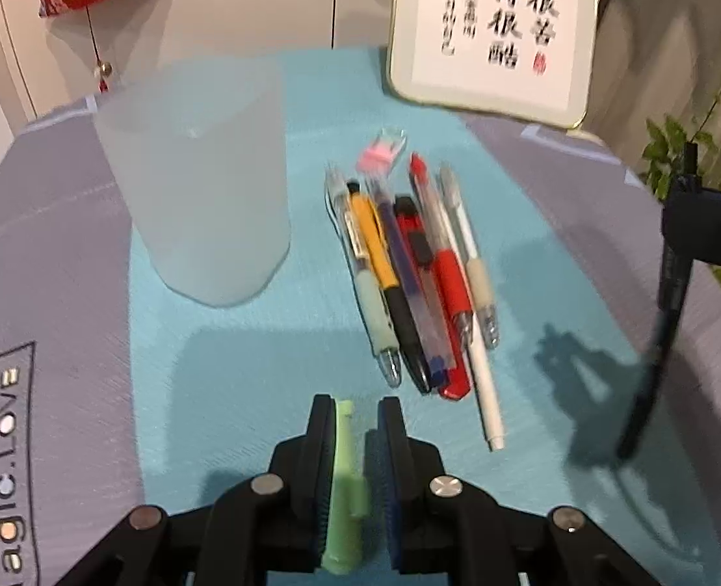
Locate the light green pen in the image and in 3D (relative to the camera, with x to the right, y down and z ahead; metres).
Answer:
(347, 495), at (-0.004, 0.066, 0.119)

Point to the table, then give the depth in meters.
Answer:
[35,248], 0.194 meters

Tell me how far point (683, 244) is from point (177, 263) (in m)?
0.186

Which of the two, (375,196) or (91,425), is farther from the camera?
(375,196)

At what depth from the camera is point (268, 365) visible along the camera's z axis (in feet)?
0.545

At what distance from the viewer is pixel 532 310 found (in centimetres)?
19.4

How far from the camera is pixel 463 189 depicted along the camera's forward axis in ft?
0.808

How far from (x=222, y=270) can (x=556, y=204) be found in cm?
21.9

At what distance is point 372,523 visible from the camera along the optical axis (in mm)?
129

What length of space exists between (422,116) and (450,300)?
18.8cm

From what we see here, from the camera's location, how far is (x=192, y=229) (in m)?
0.139

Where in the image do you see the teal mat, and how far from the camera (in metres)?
[243, 391], 0.158 metres

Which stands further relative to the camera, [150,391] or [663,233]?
[150,391]

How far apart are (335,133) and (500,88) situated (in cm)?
15.6

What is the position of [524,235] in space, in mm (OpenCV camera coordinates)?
(100, -35, 226)

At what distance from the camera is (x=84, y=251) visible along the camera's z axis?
0.196m

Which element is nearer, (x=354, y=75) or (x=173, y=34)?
(x=354, y=75)

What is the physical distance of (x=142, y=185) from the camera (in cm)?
12.2

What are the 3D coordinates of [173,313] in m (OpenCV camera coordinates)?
(-0.090, 0.009, 0.177)

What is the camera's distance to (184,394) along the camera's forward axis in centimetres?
15.4
